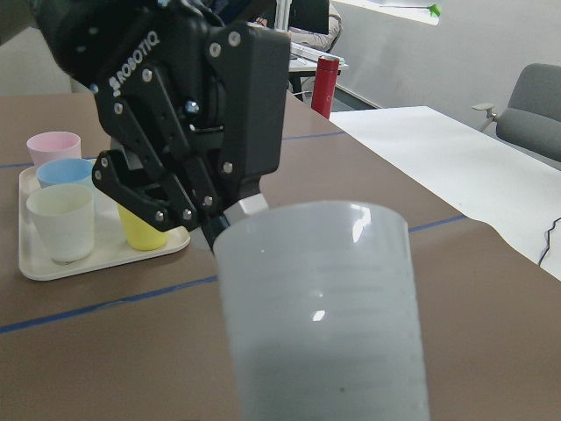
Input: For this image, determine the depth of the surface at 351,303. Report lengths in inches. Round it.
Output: 5
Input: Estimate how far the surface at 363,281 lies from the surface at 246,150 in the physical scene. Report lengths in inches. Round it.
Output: 3
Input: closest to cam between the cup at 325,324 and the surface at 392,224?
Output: cup at 325,324
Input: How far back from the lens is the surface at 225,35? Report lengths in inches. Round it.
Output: 6
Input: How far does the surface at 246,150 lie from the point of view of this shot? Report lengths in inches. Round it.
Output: 7
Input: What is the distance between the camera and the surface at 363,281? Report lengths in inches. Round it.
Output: 6
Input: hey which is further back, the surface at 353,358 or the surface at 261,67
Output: surface at 261,67
